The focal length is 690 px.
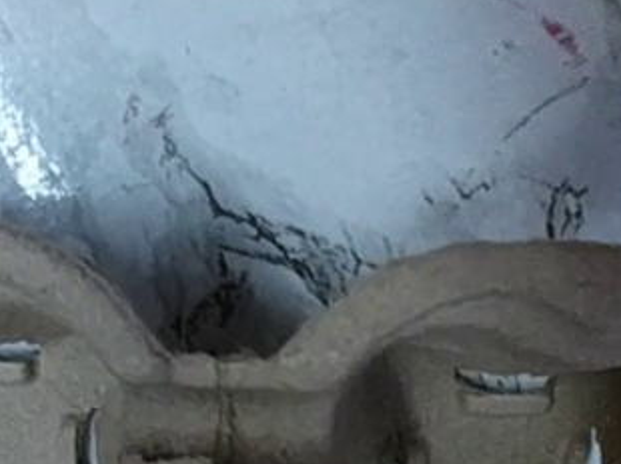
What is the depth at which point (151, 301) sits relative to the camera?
0.133m

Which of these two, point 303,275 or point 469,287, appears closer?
point 469,287

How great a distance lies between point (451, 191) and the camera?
13.3 cm

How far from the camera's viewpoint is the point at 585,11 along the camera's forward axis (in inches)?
5.16

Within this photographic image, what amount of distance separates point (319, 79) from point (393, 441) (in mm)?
71

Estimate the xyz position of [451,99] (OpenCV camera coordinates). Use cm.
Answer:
(2.8, -2.6, 13.2)

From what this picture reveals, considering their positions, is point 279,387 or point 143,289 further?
point 143,289

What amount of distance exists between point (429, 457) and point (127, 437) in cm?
6.7

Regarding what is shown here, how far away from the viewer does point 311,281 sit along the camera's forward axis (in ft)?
0.437

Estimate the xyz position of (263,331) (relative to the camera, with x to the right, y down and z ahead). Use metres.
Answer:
(-0.009, 0.019, 0.134)

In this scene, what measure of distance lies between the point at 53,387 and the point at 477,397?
86mm

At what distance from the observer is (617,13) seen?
131 millimetres

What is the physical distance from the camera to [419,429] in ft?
0.431

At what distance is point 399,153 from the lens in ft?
0.433

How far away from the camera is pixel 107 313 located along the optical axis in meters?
0.085

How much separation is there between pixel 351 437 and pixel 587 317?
4.0cm

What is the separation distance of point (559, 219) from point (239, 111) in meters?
0.067

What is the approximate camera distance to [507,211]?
0.133 metres

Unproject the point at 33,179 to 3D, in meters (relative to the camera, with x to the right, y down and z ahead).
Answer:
(-0.055, -0.011, 0.130)

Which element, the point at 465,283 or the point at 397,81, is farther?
the point at 397,81

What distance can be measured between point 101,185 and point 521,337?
0.084 m
